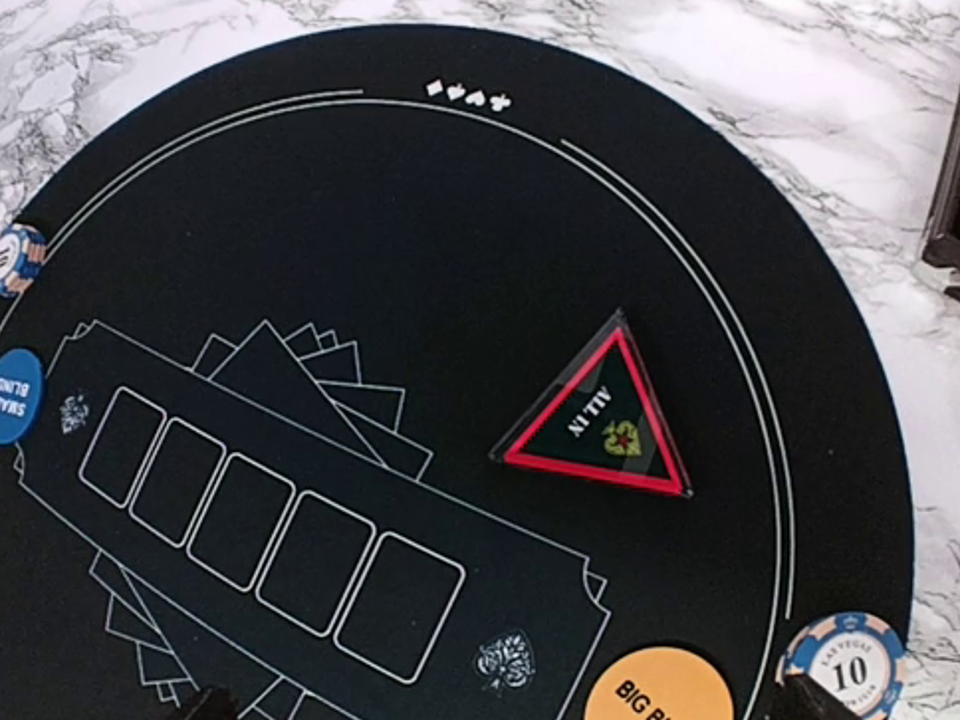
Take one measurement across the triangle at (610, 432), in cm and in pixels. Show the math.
Physical span ≈ 5.8 cm
Edges: (553, 381), (680, 495)
Apparent span = √((680 - 553)² + (495 - 381)²) = 171 px
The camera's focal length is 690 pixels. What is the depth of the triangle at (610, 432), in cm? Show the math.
Depth = focal length × physical span / apparent span = 690 × 5.8 / 171 = 23.4 cm
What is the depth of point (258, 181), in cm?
29.1
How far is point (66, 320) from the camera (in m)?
0.289
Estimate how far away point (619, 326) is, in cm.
23.8
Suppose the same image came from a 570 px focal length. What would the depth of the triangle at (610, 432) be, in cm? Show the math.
Depth = focal length × physical span / apparent span = 570 × 5.8 / 171 = 19.3 cm
